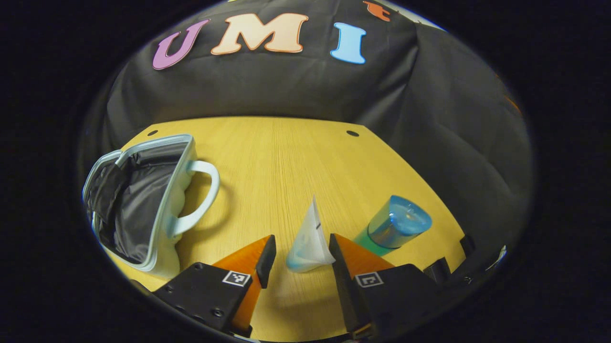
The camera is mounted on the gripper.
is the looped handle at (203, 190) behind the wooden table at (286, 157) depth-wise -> No
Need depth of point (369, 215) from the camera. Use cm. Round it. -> Around 25 centimetres.
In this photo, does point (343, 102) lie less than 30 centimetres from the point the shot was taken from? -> No
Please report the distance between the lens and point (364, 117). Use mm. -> About 670 millimetres.
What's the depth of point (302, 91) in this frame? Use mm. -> Around 533 millimetres.
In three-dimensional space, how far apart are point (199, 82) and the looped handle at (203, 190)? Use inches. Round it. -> Just about 21 inches.
